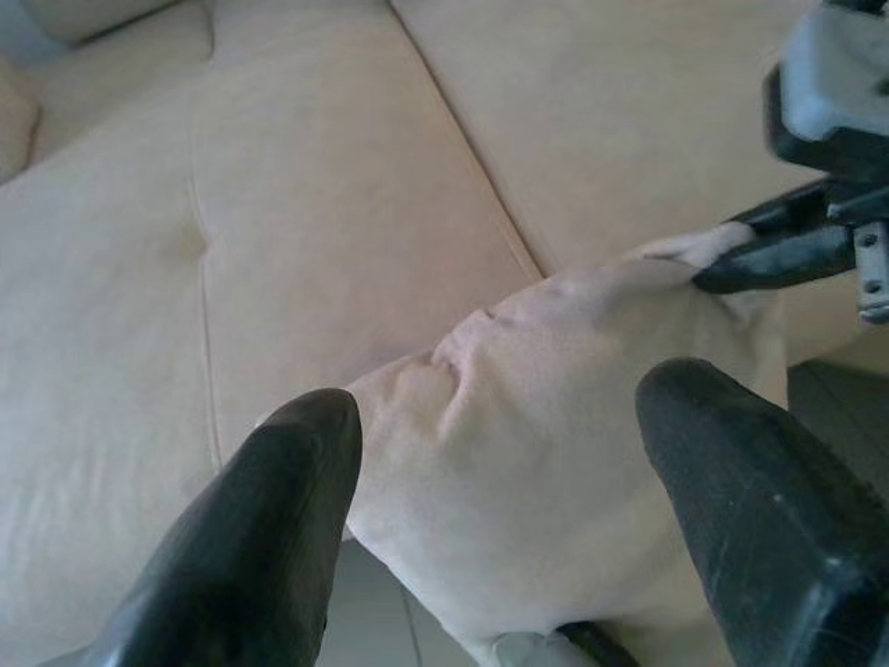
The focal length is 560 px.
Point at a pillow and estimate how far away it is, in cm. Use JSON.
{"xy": [556, 403], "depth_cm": 26.8}
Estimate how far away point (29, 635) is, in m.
0.425
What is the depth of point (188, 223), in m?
0.578
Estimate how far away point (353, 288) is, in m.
0.464
